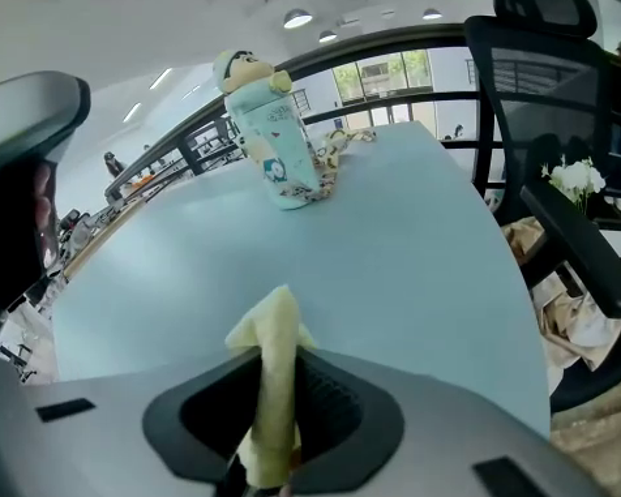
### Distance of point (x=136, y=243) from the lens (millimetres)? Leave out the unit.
406

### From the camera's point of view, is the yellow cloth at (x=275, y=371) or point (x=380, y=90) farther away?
point (x=380, y=90)

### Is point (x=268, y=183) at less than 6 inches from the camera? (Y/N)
N

